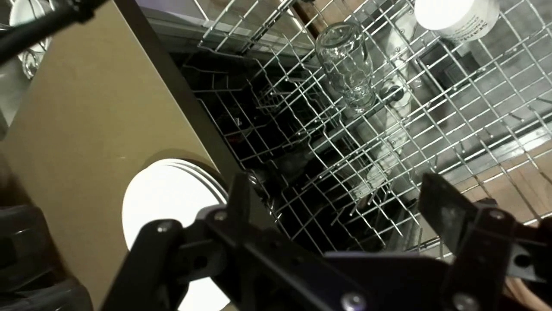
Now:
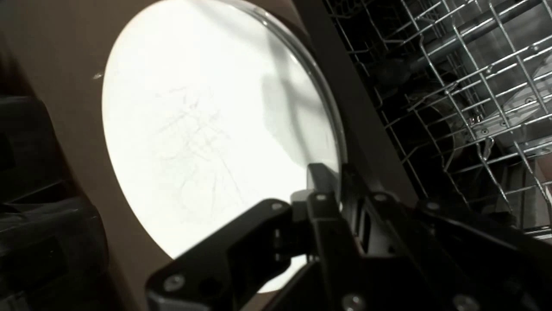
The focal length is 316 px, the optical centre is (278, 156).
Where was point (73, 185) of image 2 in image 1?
[63, 271]
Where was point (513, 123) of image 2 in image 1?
[374, 186]
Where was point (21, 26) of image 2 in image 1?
[26, 155]
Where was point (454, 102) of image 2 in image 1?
[336, 177]
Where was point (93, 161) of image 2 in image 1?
[84, 249]
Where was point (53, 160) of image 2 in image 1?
[45, 253]
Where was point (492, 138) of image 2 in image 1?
[361, 198]
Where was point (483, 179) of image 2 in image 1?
[364, 225]
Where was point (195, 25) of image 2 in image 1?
[165, 175]
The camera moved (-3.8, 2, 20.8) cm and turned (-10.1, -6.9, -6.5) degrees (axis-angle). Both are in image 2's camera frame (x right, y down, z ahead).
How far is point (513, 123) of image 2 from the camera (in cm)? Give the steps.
Match in image 1: (374, 186)
Lens distortion: small
Corrected for the turn = (374, 186) rotated by (10.1, 6.9, 6.5) degrees = (416, 144)
Disparity in x = 416 − 513 = -97 px
Pixels from centre = 416 − 278 = 138 px
Depth = (focal length × move right − pixels from centre × move ahead) / disparity = (316 × (-3.8) − 138 × 20.8) / (-97) = (-1200.8 − 2870.4) / (-97) = -4071.2 / (-97) = 42.0 cm
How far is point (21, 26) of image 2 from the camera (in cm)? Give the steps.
Match in image 1: (26, 155)
Lens distortion: small
Corrected for the turn = (26, 155) rotated by (10.1, 6.9, 6.5) degrees = (83, 76)
Disparity in x = 83 − 21 = 62 px
Pixels from centre = 83 − 278 = -195 px
Depth = (focal length × move right − pixels from centre × move ahead) / disparity = (316 × (-3.8) − (-195) × 20.8) / 62 = (-1200.8 − (-4056)) / 62 = 2855.2 / 62 = 46.1 cm
